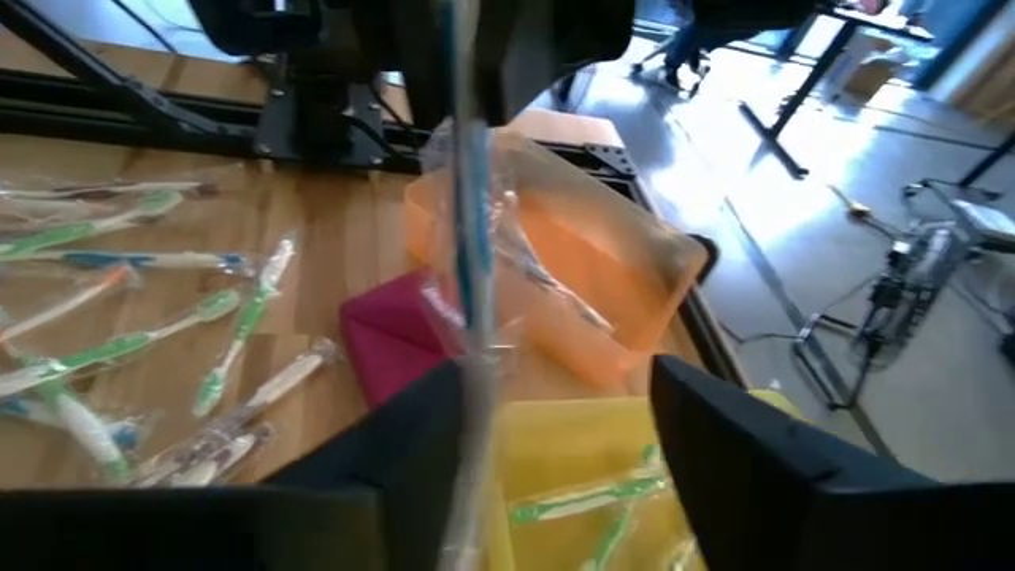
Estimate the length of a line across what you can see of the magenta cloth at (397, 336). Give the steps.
True size: about 6.9 cm
Opposite edges: (348, 359), (430, 322)
Size in the image = sqrt((430 - 348)^2 + (359 - 322)^2) = 90 px
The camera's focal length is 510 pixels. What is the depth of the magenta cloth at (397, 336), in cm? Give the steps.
Distance = focal length * true size / size in the image = 510 * 6.9 / 90 = 39.1 cm
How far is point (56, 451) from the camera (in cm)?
30.6
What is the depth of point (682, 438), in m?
0.09
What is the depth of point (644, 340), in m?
0.44
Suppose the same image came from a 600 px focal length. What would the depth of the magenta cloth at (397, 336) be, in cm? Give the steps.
Distance = focal length * true size / size in the image = 600 * 6.9 / 90 = 46.0 cm
